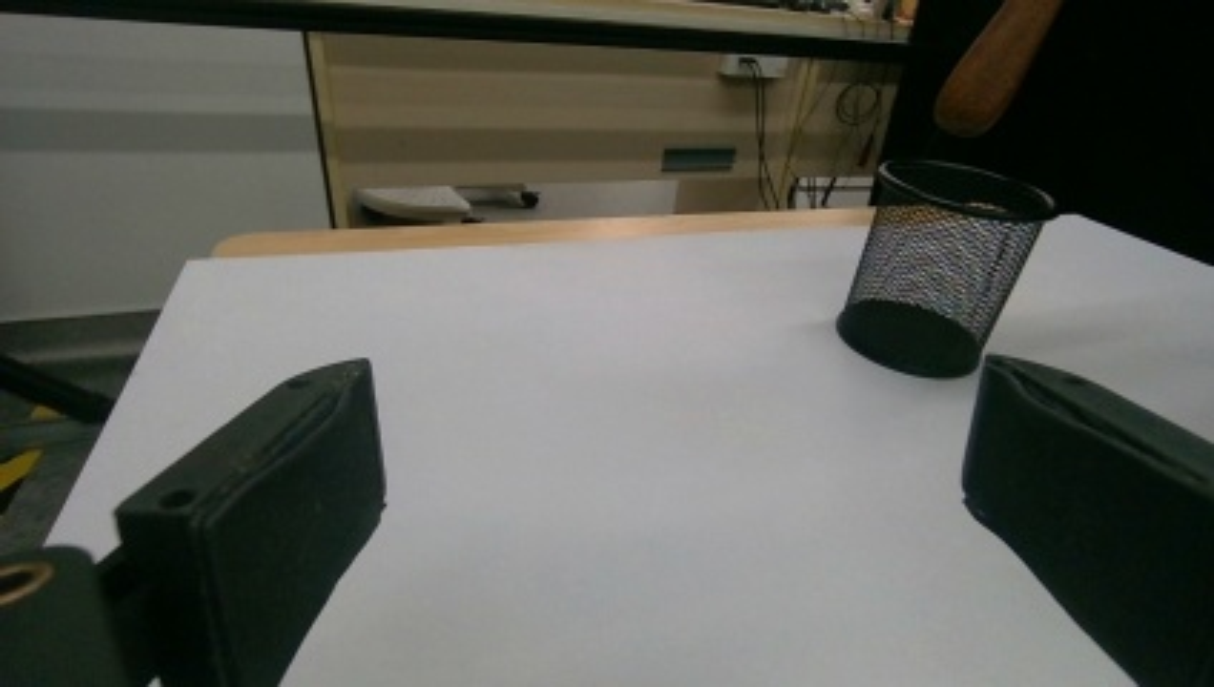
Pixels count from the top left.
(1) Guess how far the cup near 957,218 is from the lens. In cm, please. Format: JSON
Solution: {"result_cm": 30.2}
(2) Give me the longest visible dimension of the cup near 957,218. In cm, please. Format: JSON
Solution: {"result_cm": 12.5}
